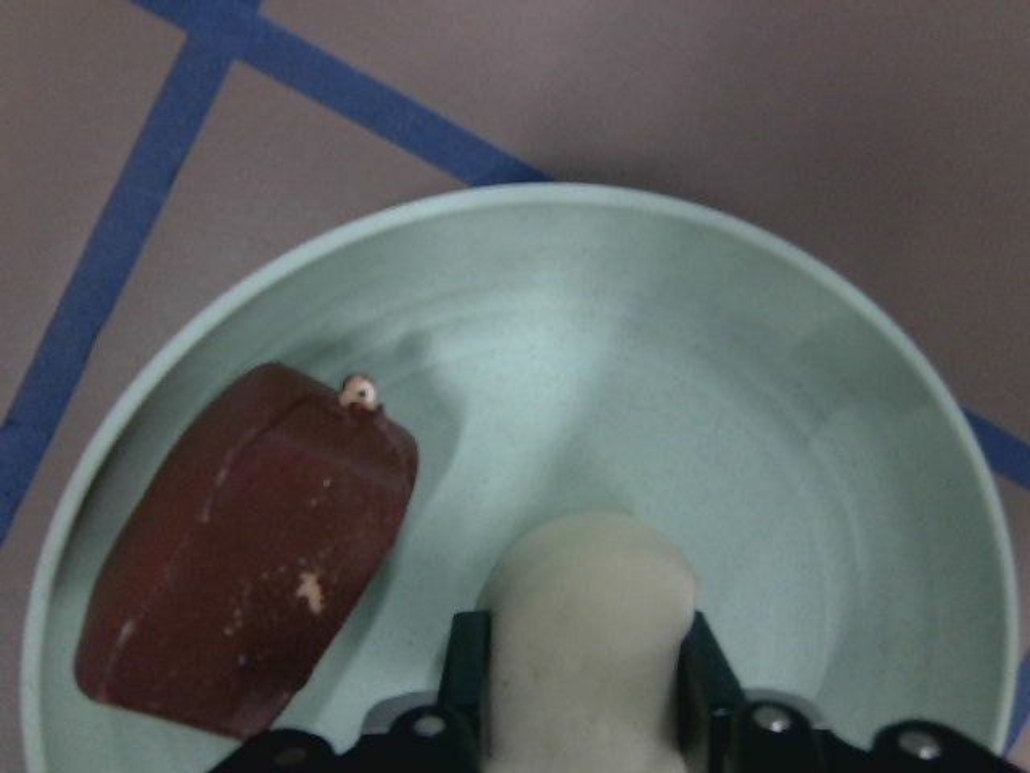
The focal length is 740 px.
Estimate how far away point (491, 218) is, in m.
0.137
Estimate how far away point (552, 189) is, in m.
0.134
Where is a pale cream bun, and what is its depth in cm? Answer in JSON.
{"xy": [594, 619], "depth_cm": 13.6}
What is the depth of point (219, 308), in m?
0.130
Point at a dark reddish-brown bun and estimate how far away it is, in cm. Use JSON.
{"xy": [243, 582], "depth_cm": 11.8}
